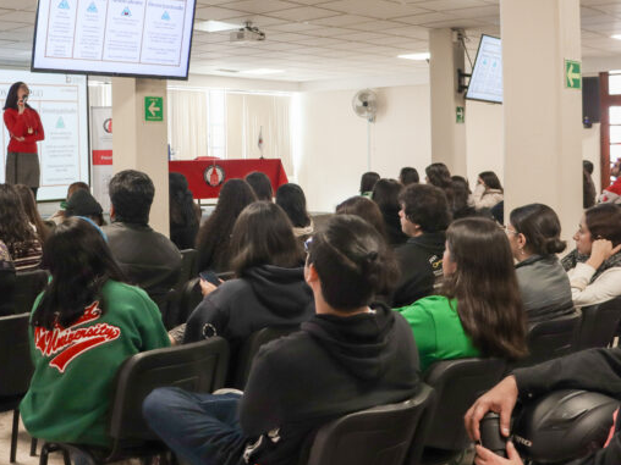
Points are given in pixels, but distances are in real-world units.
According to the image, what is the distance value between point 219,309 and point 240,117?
572 inches

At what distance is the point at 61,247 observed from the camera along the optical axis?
231cm

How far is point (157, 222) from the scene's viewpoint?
6941 millimetres

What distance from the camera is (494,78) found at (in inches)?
367

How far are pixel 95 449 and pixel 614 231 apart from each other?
2493 mm

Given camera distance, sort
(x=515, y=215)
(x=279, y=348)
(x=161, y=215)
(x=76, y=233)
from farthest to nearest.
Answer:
(x=161, y=215) → (x=515, y=215) → (x=76, y=233) → (x=279, y=348)

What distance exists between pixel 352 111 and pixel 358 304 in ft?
51.7

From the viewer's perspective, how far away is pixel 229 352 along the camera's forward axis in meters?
2.60

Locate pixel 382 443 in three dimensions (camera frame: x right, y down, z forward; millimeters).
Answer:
(162, 481, 1795)

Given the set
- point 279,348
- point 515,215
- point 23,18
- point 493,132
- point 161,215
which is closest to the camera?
point 279,348

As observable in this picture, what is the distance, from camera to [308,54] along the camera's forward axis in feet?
39.9

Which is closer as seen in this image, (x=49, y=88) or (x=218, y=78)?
(x=49, y=88)

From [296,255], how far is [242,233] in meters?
0.21

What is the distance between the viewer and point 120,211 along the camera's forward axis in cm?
370

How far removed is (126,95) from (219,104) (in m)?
9.71

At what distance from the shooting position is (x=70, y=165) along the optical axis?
42.5 ft

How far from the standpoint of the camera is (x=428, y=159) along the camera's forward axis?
1643 centimetres

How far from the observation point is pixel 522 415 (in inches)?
66.3

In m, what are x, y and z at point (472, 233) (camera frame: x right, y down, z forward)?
(0.50, 0.00, 2.43)

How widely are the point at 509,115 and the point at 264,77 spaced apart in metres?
11.9

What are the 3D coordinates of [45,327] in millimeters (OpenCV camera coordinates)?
(-796, 287, 2331)

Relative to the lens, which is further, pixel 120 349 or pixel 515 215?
pixel 515 215

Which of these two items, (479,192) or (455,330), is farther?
(479,192)
